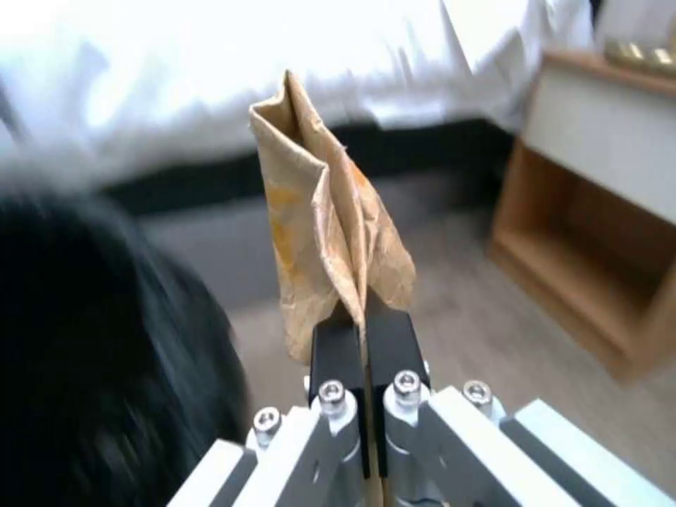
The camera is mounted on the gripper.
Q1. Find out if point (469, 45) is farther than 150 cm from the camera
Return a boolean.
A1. false

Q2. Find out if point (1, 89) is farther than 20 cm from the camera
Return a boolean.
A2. true

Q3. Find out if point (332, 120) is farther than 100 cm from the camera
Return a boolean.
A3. false

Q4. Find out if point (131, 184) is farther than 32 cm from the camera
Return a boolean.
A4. true

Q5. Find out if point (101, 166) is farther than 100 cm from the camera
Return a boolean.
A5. false

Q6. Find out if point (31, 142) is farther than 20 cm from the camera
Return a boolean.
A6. true

